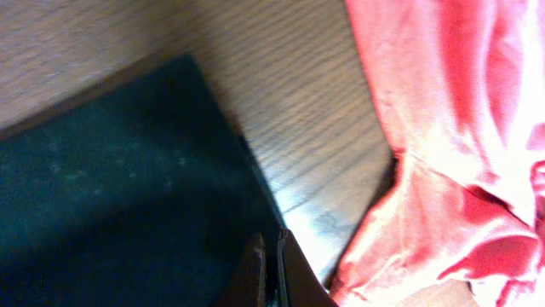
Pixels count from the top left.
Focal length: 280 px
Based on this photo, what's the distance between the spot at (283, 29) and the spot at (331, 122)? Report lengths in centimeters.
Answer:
6.1 centimeters
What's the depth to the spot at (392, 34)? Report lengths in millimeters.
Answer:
157 millimeters
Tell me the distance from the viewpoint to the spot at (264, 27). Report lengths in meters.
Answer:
0.146 meters
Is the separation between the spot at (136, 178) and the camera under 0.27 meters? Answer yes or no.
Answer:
yes
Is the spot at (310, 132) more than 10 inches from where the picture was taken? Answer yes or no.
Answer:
no
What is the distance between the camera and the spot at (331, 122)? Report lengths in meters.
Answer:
0.170 meters
